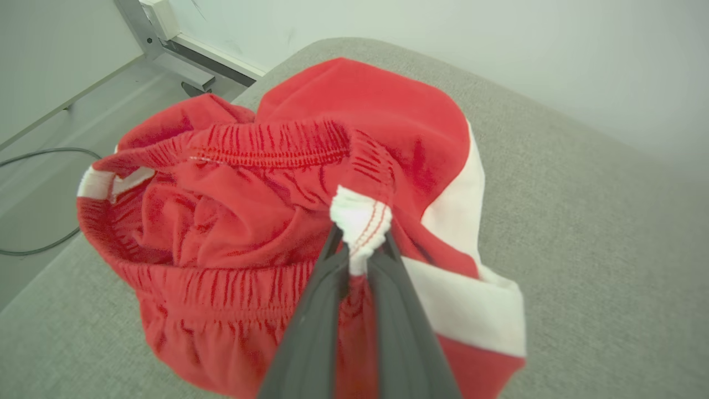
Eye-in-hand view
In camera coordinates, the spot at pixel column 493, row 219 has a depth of 7 inches.
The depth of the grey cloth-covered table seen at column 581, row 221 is 7 inches.
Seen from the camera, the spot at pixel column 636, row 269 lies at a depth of 7 inches.
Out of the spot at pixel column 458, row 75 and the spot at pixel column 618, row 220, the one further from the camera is the spot at pixel column 458, row 75.
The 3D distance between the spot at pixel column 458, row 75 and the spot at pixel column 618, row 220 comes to 8 inches.
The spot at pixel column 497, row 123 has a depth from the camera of 9 inches.
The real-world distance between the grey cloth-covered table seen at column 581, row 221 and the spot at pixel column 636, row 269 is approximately 2 inches.
